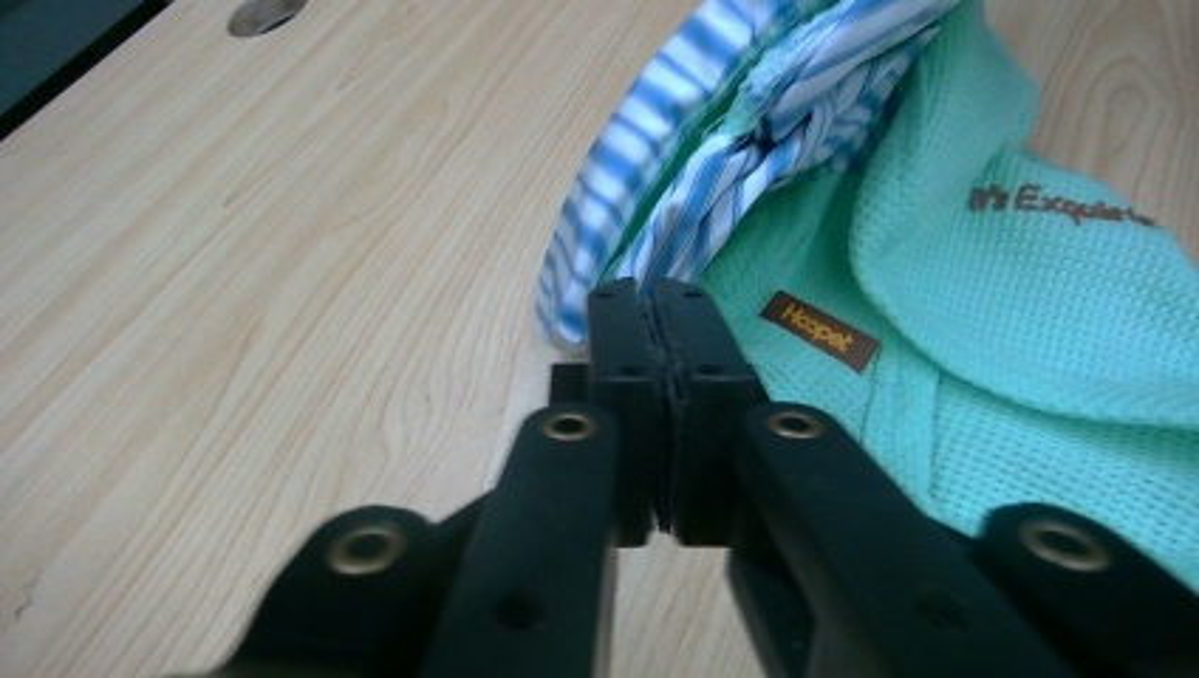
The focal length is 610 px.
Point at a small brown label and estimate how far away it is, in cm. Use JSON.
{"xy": [821, 331], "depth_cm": 16.4}
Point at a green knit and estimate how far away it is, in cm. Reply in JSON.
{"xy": [1019, 309], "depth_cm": 15.5}
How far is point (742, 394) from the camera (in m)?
0.076
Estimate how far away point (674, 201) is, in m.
0.108
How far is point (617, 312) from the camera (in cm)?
9.6
